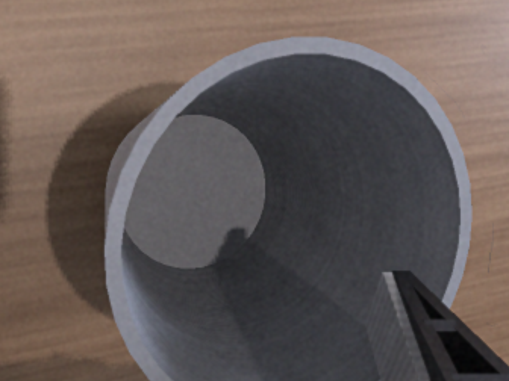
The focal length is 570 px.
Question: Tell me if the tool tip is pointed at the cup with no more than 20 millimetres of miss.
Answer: no

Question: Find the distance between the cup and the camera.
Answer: 182 millimetres

